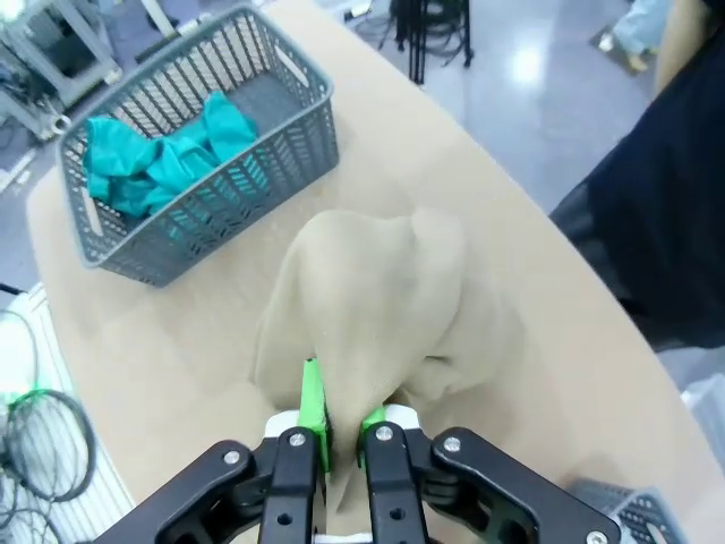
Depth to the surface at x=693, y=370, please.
Estimated at 45.4 inches.
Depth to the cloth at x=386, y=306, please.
Estimated at 4.7 inches.
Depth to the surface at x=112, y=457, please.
Estimated at 16.3 inches.
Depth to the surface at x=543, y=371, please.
Estimated at 15.4 inches.
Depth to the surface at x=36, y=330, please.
Estimated at 24.5 inches.
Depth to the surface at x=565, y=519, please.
Estimated at 2.7 inches.
